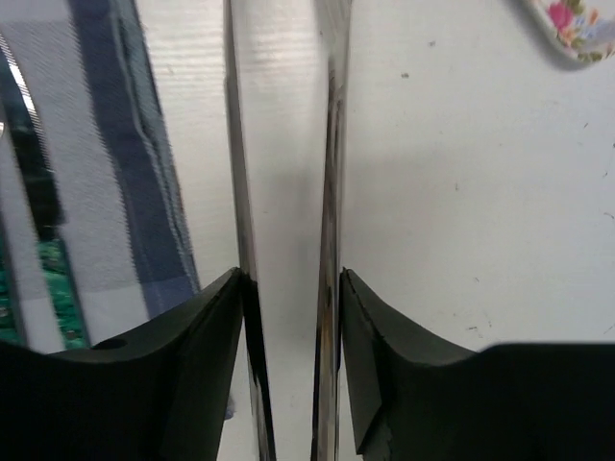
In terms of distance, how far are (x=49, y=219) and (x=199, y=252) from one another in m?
0.082

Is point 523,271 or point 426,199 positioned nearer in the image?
point 426,199

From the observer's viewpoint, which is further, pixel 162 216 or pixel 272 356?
pixel 272 356

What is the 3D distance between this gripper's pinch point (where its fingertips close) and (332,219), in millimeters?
85

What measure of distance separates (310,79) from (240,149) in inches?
2.13

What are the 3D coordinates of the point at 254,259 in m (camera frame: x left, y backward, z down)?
(0.033, -0.230, 0.014)

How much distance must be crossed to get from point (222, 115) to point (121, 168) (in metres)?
0.061

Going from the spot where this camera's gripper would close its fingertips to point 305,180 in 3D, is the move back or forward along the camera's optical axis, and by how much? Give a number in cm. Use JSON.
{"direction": "forward", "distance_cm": 7.0}

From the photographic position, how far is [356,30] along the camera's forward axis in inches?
7.87

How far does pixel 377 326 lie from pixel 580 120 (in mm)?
225

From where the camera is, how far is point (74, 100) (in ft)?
0.623

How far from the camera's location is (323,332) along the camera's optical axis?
0.811ft

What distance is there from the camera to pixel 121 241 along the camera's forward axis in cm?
21.3

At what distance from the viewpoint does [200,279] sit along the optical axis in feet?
0.752

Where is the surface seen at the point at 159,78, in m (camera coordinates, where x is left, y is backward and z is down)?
(0.077, -0.193, -0.082)

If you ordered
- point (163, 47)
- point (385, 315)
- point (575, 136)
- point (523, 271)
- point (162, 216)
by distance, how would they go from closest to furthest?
point (385, 315)
point (163, 47)
point (162, 216)
point (575, 136)
point (523, 271)

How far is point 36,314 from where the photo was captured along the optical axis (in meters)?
0.220

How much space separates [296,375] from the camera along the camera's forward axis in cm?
25.7

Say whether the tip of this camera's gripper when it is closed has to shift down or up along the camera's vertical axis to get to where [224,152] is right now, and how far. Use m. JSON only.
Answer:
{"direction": "up", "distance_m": 0.063}

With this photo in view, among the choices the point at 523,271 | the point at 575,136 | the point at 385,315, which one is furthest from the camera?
the point at 523,271

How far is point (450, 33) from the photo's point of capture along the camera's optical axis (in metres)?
0.206

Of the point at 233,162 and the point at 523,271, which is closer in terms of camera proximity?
the point at 233,162

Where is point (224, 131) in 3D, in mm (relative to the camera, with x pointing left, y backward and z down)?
(46, -206, -58)

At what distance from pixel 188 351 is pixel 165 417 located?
1.5 centimetres

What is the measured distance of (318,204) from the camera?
0.225 m

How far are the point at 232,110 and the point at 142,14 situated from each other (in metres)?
0.061

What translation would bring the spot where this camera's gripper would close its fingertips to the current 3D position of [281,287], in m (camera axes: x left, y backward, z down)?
(0.011, -0.088, 0.016)
